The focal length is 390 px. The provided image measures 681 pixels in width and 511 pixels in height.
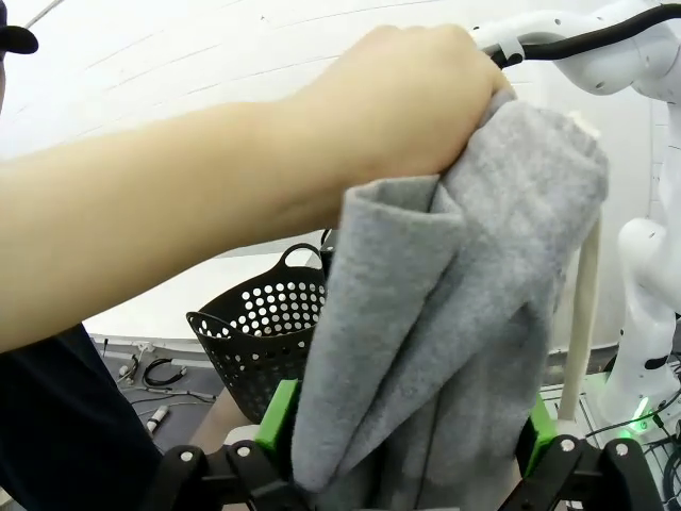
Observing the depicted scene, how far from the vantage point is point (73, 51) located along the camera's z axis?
5.435 ft

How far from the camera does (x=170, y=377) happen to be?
7.052ft

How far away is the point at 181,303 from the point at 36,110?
199.9 centimetres

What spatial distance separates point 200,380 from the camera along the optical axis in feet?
6.958

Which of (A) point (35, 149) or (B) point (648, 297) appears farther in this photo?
(A) point (35, 149)

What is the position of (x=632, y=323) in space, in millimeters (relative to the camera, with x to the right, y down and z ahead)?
(537, 115, 555)

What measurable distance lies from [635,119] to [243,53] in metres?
1.897

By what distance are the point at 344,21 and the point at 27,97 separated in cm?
213.1

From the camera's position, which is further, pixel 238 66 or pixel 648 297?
pixel 238 66

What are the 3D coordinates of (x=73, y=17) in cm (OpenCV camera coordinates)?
(-160.2, -146.1, 156.4)

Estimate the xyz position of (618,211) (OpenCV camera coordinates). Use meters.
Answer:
(1.342, -0.237, 1.501)

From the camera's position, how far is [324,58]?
1571mm

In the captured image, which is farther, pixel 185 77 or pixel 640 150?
pixel 185 77

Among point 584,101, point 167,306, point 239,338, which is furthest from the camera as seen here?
point 584,101

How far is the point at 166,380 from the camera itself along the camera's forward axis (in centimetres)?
213.1

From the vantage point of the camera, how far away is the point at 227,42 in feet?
5.253

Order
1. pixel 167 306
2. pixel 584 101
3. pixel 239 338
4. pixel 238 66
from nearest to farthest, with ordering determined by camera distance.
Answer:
pixel 239 338, pixel 167 306, pixel 584 101, pixel 238 66

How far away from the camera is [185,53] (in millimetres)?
1642

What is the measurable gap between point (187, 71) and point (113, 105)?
521mm

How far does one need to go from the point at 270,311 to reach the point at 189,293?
57.9 cm

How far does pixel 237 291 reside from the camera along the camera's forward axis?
687 millimetres

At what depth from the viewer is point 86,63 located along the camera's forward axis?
1686 millimetres

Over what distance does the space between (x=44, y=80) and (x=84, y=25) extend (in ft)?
1.557
